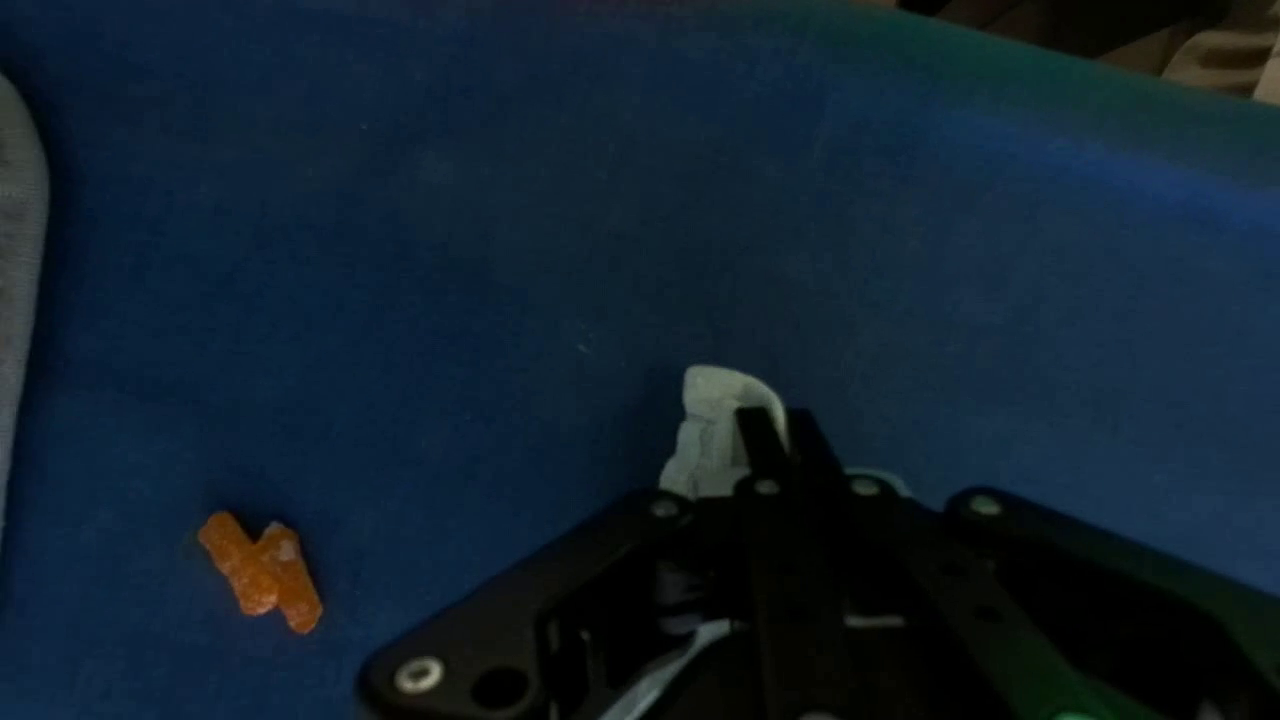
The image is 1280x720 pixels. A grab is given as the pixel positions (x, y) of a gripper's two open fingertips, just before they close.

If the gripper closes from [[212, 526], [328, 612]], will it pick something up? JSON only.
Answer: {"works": false, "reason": "slips"}

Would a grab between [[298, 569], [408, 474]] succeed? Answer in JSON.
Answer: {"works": false, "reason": "finger_hits_object"}

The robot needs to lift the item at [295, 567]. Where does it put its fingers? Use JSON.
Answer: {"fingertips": [[216, 607], [329, 523]]}

